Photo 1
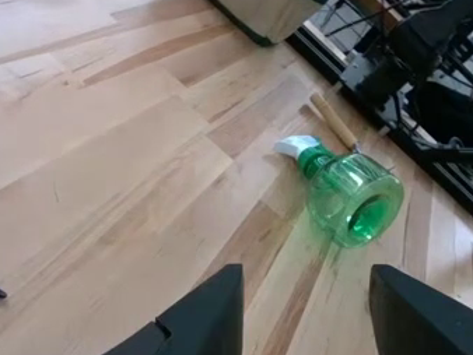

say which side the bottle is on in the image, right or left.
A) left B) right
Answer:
B
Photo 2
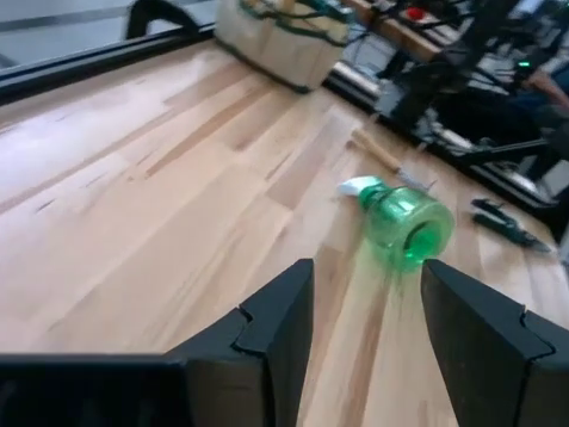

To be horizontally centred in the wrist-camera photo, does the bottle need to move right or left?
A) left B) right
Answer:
A
